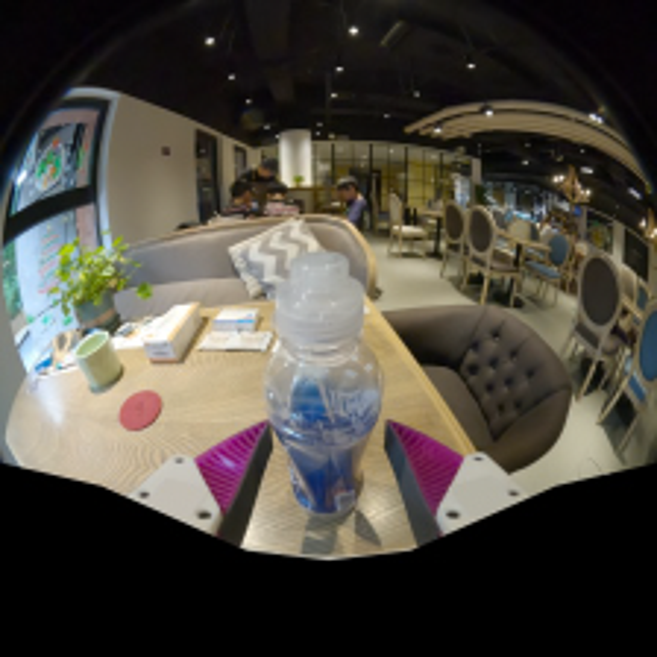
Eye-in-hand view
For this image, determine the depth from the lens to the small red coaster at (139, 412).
The small red coaster at (139, 412) sits 30.7 centimetres from the camera.
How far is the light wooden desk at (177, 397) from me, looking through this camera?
Along the camera's viewing axis, the light wooden desk at (177, 397) is 34.7 centimetres out.
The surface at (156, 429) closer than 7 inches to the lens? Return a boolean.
false
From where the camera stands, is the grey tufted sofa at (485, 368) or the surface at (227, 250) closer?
Looking at the grey tufted sofa at (485, 368) and the surface at (227, 250), what sits nearer the lens is the grey tufted sofa at (485, 368).
